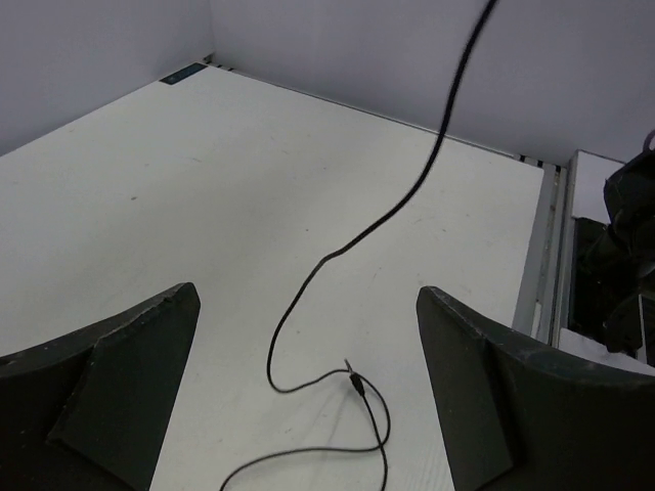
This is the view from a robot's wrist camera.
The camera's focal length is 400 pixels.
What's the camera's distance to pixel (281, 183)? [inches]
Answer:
Roughly 22.3 in.
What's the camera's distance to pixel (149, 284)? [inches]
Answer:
Roughly 17.0 in.
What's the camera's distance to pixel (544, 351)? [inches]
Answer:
Roughly 3.3 in.
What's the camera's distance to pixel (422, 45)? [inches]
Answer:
Roughly 26.6 in.
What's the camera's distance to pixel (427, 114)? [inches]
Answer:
Roughly 29.3 in.
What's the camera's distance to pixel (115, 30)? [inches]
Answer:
Roughly 25.5 in.
